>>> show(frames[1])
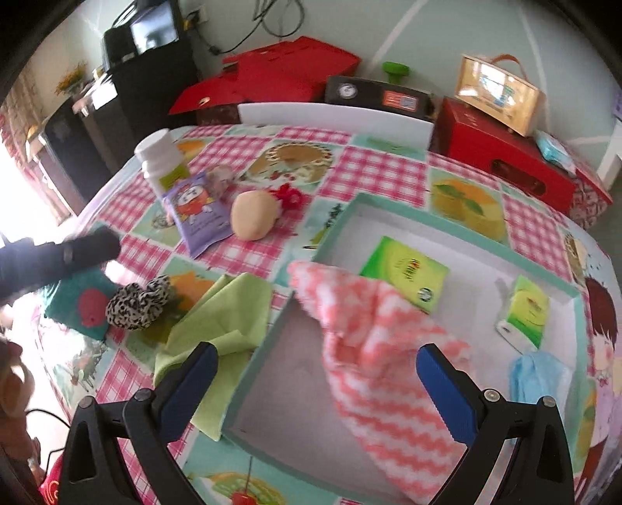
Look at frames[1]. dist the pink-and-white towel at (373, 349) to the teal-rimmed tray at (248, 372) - 7.9 centimeters
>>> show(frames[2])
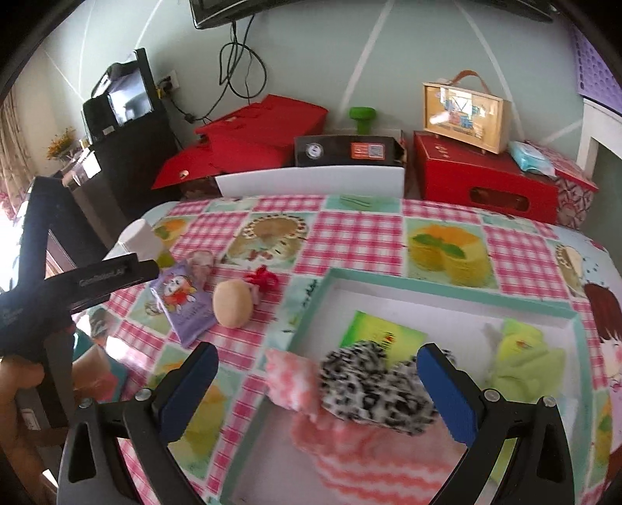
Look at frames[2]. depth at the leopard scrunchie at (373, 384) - 12.0 centimeters
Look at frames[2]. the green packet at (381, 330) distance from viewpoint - 18.0 centimeters
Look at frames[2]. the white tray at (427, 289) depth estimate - 20.4 centimeters
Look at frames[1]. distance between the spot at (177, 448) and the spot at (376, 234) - 26.4 centimeters
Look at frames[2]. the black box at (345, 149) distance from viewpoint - 38.0 centimeters
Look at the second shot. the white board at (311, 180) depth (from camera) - 42.5 centimeters
